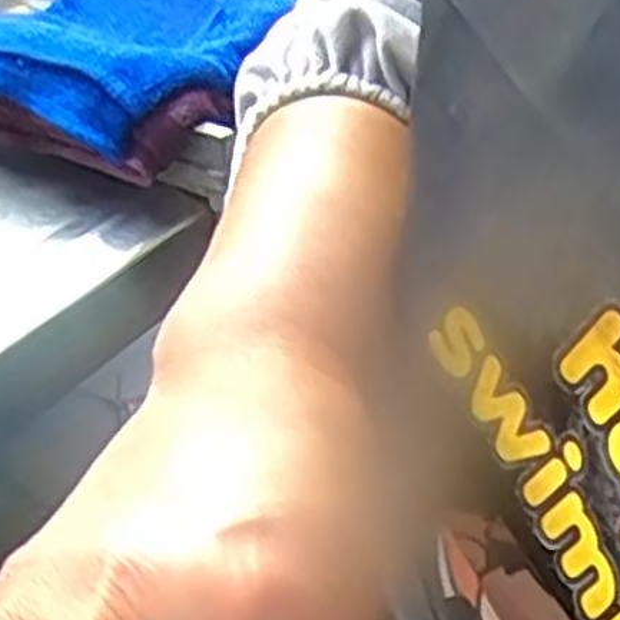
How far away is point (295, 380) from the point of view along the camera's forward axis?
0.24 meters

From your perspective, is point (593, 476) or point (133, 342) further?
point (133, 342)

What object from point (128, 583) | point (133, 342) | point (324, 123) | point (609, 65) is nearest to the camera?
point (128, 583)

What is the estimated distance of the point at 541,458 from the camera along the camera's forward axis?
0.24 metres

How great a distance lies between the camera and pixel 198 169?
0.43m

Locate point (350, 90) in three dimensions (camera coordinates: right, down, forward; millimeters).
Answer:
(12, -67, 325)

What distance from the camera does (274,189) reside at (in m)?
0.31

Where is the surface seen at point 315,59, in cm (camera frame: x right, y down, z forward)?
(0.2, -7.8, 33.2)

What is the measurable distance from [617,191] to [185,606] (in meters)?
0.12

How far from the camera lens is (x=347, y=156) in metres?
0.30

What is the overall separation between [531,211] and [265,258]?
76mm

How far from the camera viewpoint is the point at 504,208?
0.791ft

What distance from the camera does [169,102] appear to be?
1.383 ft

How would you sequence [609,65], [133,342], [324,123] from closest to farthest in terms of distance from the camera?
1. [609,65]
2. [324,123]
3. [133,342]

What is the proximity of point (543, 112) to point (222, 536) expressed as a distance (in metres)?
0.12

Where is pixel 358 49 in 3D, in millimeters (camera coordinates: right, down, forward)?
(15, -80, 326)

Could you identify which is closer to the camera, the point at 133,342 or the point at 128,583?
the point at 128,583

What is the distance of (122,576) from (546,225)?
0.12m

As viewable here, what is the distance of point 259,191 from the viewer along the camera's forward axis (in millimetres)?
309

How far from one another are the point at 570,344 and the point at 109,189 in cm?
27.4

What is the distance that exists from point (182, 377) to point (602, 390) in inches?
3.71

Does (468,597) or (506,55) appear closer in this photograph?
(506,55)

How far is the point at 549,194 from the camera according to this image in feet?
0.76
